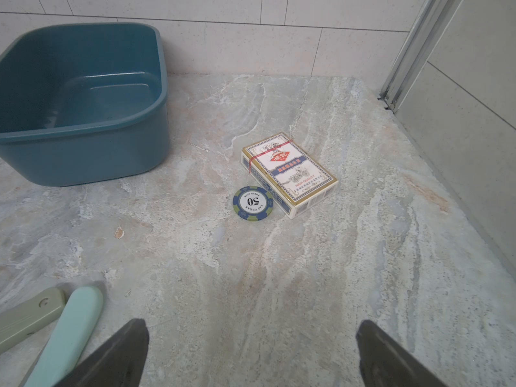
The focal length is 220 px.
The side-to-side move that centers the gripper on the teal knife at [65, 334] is 12 cm to the left.
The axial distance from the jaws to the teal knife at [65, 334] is 3 cm.
